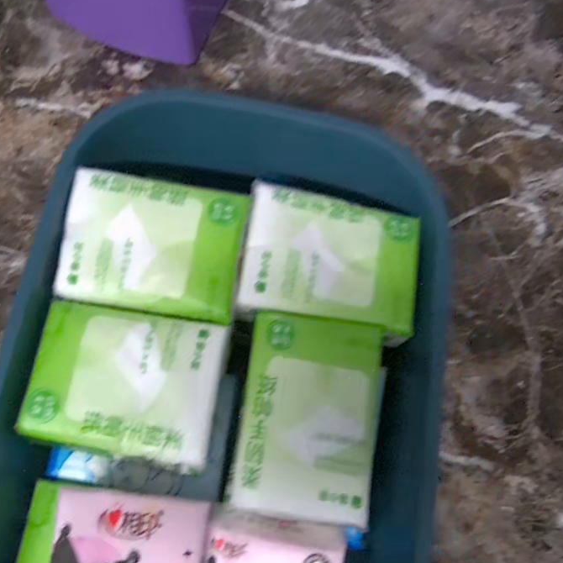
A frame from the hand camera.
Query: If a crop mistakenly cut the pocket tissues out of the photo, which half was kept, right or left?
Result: Right.
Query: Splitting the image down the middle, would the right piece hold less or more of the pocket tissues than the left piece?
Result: Less.
